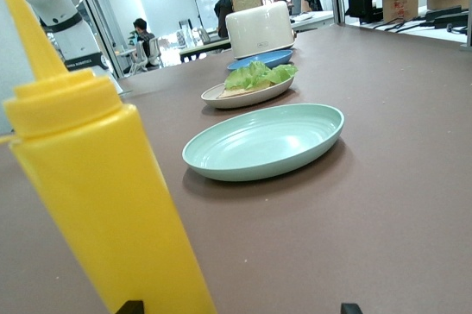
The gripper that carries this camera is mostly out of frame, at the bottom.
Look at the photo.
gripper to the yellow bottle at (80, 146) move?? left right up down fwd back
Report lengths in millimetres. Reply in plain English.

It needs 53 millimetres left, 80 millimetres up and 43 millimetres back.

